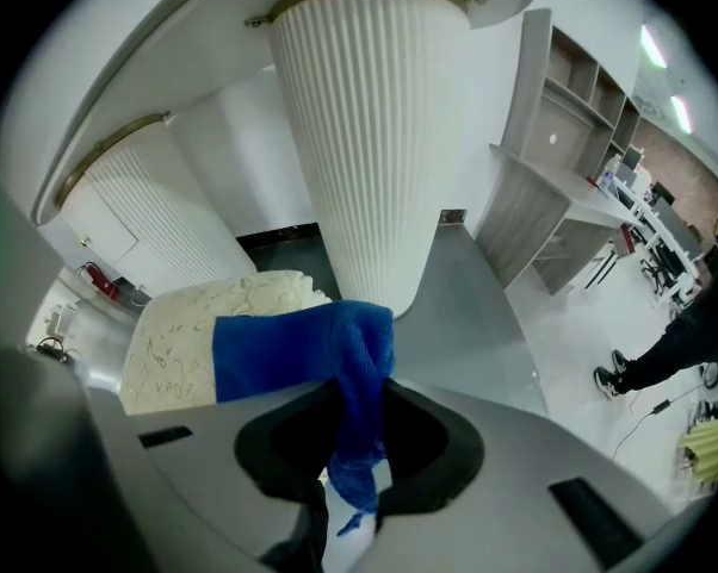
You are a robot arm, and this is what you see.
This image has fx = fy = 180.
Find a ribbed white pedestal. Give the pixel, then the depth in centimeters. (359,138), 18.8cm
